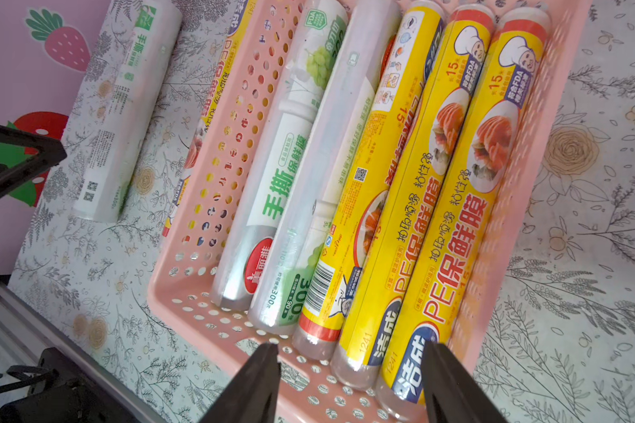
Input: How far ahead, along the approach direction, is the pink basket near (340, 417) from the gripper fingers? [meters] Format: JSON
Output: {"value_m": 0.046}
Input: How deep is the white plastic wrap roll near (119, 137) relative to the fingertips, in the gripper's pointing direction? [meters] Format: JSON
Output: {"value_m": 0.305}
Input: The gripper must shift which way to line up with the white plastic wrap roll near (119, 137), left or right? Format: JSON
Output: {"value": "left"}
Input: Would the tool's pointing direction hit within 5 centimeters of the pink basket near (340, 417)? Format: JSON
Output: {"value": false}
